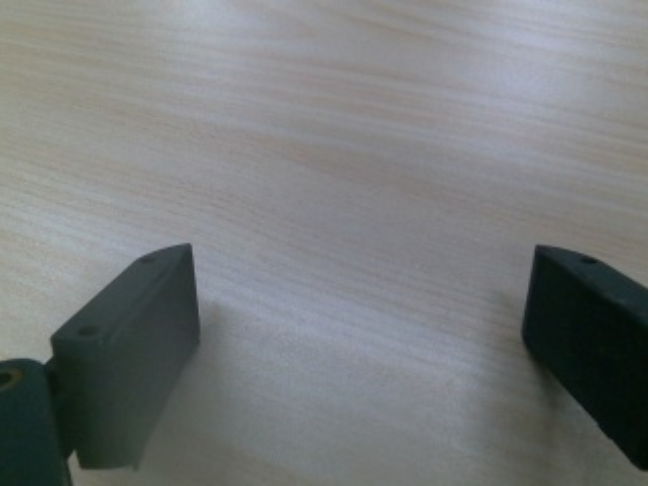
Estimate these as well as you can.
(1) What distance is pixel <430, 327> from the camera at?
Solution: 10.4 cm.
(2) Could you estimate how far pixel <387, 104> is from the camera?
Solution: 13.9 cm.
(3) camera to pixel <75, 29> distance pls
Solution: 15.7 cm.
